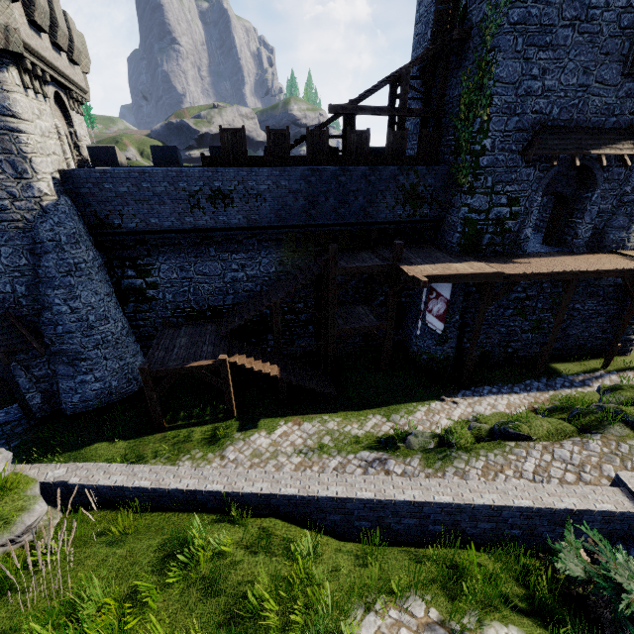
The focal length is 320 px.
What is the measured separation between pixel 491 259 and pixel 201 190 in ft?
46.3

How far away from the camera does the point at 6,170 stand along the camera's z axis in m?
11.2

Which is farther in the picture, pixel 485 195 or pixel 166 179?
pixel 485 195

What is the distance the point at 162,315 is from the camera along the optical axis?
1694 centimetres

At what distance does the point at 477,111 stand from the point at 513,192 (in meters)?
4.01

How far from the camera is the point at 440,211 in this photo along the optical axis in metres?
17.1

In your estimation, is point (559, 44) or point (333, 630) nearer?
point (333, 630)

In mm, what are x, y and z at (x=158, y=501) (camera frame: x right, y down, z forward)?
(-3288, 3820, 6555)

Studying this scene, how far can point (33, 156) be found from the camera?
1140 cm

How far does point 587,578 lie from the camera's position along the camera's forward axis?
5078mm

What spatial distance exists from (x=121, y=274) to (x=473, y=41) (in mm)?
19417

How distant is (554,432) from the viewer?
10.9 meters

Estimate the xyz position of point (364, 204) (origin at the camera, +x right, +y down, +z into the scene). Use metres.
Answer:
(2.39, -5.70, 16.08)

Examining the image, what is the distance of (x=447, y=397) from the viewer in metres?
15.0

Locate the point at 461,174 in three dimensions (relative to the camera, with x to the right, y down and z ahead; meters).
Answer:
(6.94, -6.85, 15.27)

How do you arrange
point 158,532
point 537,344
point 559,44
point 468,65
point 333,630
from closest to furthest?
point 333,630
point 158,532
point 559,44
point 468,65
point 537,344

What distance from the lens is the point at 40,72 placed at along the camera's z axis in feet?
39.0

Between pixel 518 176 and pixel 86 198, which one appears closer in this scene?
pixel 86 198

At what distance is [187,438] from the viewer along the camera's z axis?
13.2 metres

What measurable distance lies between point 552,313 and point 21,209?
24.9 metres

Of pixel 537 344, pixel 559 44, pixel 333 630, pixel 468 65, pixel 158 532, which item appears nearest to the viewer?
pixel 333 630

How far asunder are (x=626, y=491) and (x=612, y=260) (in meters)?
13.7

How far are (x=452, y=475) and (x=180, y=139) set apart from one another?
89011mm
